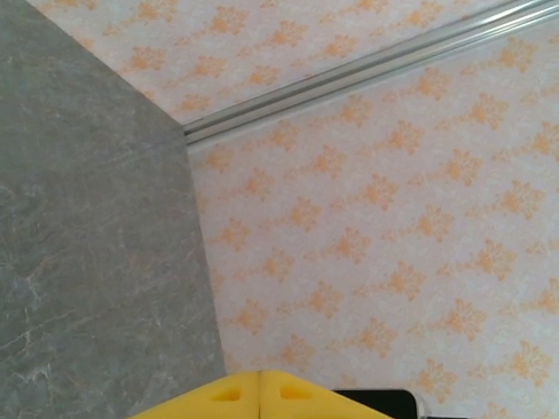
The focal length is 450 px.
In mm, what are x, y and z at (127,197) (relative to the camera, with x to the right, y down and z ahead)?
(-182, -14, 531)

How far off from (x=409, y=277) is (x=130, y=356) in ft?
1.358

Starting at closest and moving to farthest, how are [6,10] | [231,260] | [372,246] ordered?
[6,10], [372,246], [231,260]

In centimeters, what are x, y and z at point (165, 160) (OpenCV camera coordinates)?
(-16.9, -7.2, 66.2)

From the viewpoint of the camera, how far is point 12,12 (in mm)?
428

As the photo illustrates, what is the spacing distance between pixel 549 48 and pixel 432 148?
21.5cm

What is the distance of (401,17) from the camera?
2.180 feet

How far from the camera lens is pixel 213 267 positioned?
0.760m

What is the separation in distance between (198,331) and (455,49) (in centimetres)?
57.1

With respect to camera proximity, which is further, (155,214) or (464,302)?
(464,302)

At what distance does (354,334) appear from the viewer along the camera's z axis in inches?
26.56

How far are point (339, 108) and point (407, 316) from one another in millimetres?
349

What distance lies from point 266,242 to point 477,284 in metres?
0.320

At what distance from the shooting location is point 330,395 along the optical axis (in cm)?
7.8

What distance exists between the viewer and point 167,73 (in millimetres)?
657

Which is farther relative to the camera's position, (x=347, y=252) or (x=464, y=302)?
(x=347, y=252)

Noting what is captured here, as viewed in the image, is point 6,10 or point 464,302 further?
point 464,302

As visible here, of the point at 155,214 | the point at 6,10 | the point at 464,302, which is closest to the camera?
the point at 6,10

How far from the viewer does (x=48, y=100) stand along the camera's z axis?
44.1 centimetres

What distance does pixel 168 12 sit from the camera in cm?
54.5

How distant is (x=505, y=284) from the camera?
2.081ft

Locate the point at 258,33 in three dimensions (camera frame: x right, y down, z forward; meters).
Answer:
(-0.029, -0.241, 0.626)

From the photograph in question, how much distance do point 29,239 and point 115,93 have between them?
10.81 inches
